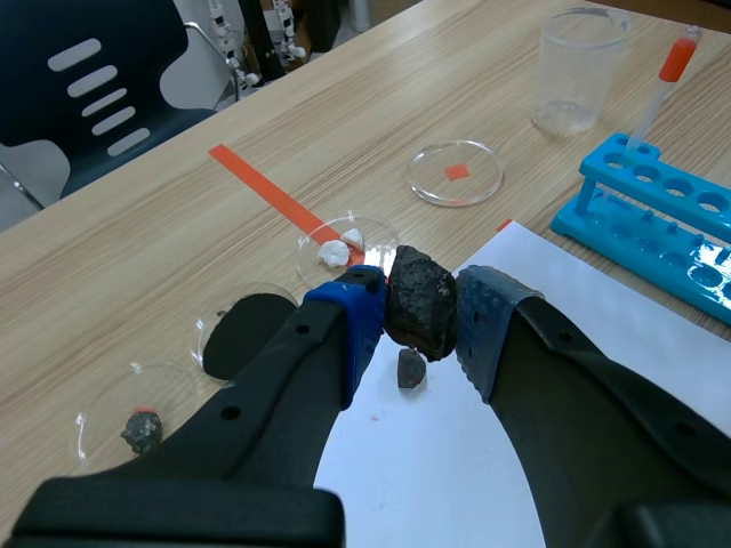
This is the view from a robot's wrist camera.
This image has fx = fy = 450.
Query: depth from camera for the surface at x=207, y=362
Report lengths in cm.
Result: around 32.9 cm
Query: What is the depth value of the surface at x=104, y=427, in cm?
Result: around 31.1 cm
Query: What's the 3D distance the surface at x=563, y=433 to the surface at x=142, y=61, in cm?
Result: around 108.1 cm
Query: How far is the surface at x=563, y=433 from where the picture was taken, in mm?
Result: around 94 mm
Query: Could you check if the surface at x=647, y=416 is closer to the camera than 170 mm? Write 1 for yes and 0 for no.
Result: 1
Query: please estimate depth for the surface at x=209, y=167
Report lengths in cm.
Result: around 47.4 cm
